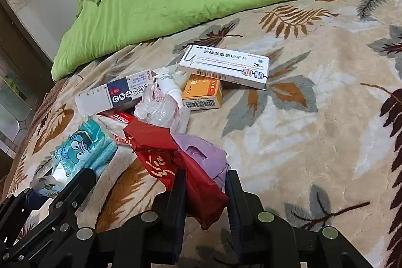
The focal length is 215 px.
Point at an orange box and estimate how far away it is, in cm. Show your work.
Position in the image: (203, 93)
Edge pixels: (183, 92), (222, 92)
Size in pixels = 222 − 183 = 39 px
Actual size ≈ 4.9 cm
Distance from the camera = focal length × actual size / size in pixels = 215 × 4.9 / 39 = 27.0 cm
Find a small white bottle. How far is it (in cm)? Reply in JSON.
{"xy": [170, 85], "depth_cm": 29.4}
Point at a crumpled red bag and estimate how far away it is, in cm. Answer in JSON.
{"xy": [187, 161], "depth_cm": 11.1}
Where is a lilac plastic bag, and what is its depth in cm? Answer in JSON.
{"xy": [204, 154], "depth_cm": 12.1}
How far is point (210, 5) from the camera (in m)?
0.44
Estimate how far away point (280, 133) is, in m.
0.20
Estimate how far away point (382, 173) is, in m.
0.13
